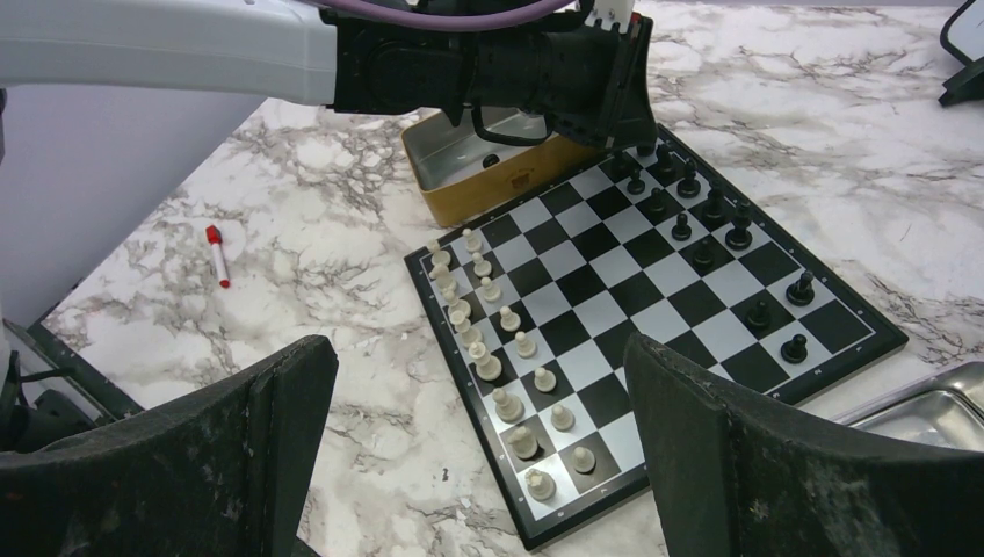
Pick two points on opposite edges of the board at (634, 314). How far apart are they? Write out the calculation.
True size ≈ 28.3 cm
Edges: (465, 406), (786, 232)
Size in the image = √((786 − 465)² + (406 − 232)²) = 365 px
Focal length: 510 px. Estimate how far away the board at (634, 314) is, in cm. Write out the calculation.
Distance from the camera = focal length × true size ÷ size in the image = 510 × 28.3 ÷ 365 = 39.5 cm
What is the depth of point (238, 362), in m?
0.494
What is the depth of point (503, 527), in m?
0.344
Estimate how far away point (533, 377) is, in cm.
38.0
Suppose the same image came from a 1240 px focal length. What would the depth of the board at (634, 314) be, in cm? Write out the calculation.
Distance from the camera = focal length × true size ÷ size in the image = 1240 × 28.3 ÷ 365 = 96.1 cm
